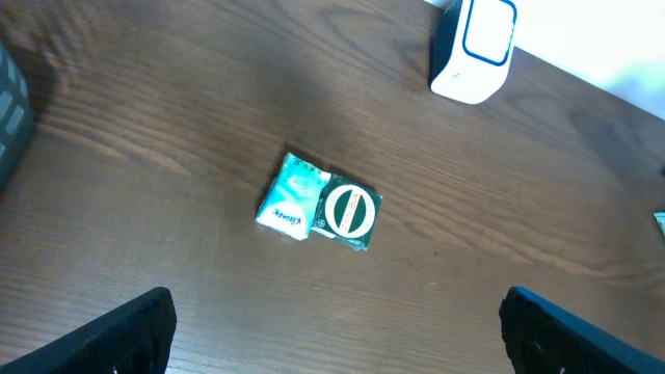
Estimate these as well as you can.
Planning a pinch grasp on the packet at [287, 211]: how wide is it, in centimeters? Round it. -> Around 5 cm across.
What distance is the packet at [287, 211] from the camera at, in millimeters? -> It's 327 mm away.
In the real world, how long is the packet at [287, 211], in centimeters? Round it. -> About 7 cm, I think.
